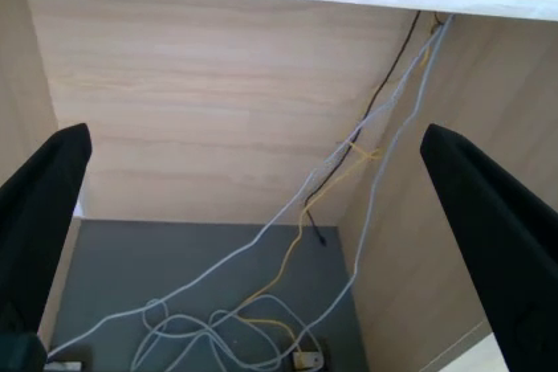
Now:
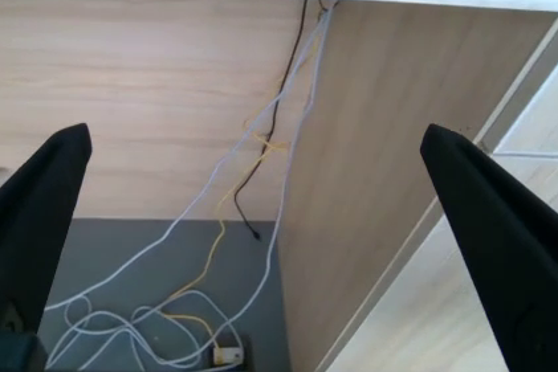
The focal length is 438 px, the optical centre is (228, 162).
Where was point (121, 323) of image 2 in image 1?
[201, 327]
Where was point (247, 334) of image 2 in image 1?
[324, 339]
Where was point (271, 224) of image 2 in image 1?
[336, 229]
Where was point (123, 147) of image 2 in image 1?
[205, 152]
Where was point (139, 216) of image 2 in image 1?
[205, 220]
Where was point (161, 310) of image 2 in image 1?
[237, 314]
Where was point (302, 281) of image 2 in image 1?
[390, 286]
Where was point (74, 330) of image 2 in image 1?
[155, 333]
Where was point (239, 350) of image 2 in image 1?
[318, 354]
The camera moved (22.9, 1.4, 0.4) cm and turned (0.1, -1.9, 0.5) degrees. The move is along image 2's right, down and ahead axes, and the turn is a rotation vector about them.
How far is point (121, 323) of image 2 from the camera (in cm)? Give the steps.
In image 1: (201, 327)
Lens distortion: small
Corrected for the turn = (201, 327) rotated by (-0.1, 1.9, -0.5) degrees = (217, 328)
Parallax in x = 217 - 121 = 96 px
Pixels from centre = 217 - 228 = -11 px
Depth = (focal length · move right - pixels from centre · move ahead) / parallax = (438 · 22.9 - (-11) · 0.4) / 96 = (10030.2 - (-4.4)) / 96 = 10034.6 / 96 = 104.5 cm
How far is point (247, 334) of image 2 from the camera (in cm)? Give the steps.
In image 1: (324, 339)
Lens distortion: small
Corrected for the turn = (324, 339) rotated by (-0.1, 1.9, -0.5) degrees = (341, 340)
Parallax in x = 341 - 247 = 94 px
Pixels from centre = 341 - 228 = 113 px
Depth = (focal length · move right - pixels from centre · move ahead) / parallax = (438 · 22.9 - 113 · 0.4) / 94 = (10030.2 - 45.2) / 94 = 9985 / 94 = 106.2 cm
